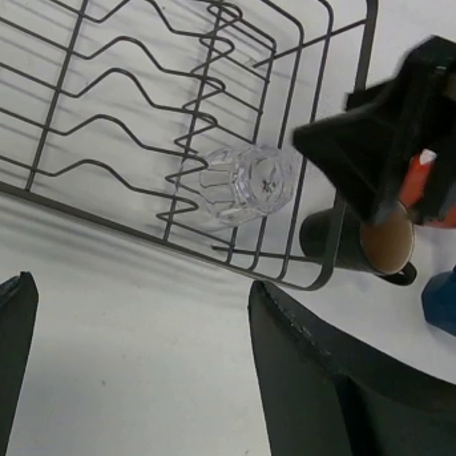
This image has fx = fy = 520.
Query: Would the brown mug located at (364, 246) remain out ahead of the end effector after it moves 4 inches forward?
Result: yes
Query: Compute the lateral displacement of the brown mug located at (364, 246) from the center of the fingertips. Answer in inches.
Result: right: 6.8 inches
